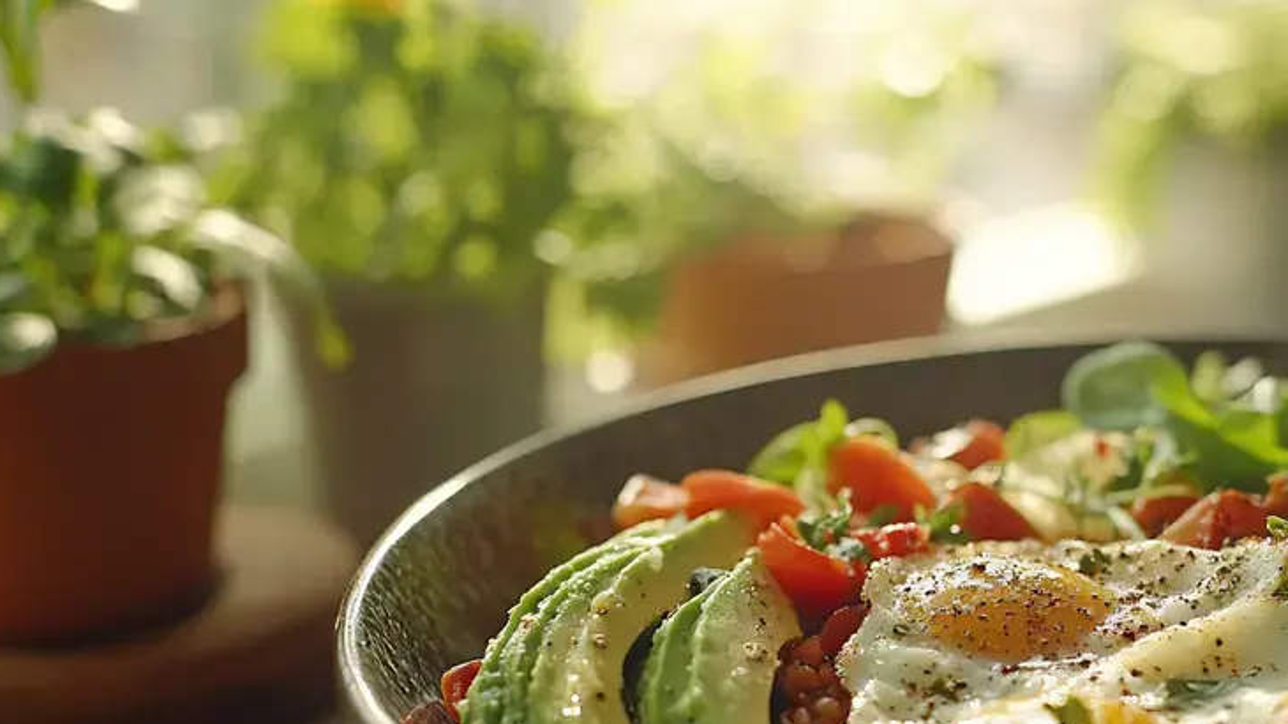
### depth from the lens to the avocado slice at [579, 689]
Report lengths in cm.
57.9 centimeters.

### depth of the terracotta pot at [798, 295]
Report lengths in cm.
87.9 centimeters.

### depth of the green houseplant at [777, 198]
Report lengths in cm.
89.4 centimeters.

